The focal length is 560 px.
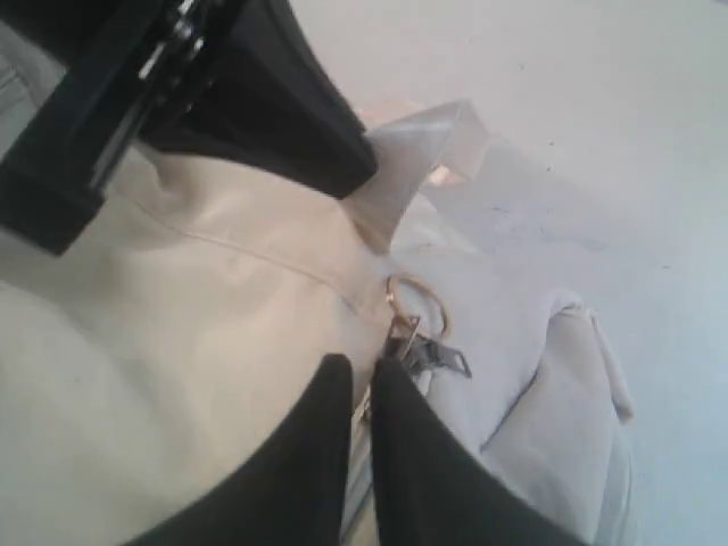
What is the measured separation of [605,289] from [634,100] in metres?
0.158

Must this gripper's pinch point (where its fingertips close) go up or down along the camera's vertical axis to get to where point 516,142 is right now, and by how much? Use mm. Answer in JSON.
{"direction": "up", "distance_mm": 112}

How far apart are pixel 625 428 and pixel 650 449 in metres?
0.019

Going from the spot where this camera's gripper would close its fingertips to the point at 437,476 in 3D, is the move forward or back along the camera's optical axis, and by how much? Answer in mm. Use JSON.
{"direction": "back", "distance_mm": 45}

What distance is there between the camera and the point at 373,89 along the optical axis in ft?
1.496

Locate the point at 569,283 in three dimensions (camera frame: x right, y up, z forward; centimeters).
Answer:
(14.2, -2.4, 38.7)

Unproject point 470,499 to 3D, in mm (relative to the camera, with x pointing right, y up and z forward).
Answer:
(13, -31, 70)

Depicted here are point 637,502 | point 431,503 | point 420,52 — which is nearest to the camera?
point 431,503

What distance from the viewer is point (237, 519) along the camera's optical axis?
63 mm

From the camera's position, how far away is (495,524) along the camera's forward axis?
6.4 cm

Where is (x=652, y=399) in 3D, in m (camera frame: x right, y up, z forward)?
(0.185, -0.097, 0.362)

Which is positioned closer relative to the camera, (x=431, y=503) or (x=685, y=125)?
(x=431, y=503)

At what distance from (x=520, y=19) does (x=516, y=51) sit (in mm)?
33

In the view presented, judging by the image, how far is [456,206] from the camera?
41.2 centimetres

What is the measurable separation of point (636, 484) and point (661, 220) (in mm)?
180

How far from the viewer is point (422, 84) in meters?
0.454

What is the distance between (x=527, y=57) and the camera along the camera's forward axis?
0.458 metres

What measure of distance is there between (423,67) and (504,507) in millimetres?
432

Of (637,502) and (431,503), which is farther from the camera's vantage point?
(637,502)

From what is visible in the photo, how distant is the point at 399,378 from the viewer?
0.106 metres

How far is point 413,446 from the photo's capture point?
8.3cm

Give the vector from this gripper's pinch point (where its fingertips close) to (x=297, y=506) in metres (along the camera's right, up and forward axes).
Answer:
(-0.007, 0.002, -0.054)

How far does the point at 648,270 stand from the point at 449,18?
10.20 inches

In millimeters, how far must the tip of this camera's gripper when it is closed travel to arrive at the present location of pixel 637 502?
303

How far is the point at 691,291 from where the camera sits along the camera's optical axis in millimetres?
385

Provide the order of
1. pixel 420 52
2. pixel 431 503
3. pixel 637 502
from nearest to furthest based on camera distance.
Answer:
1. pixel 431 503
2. pixel 637 502
3. pixel 420 52
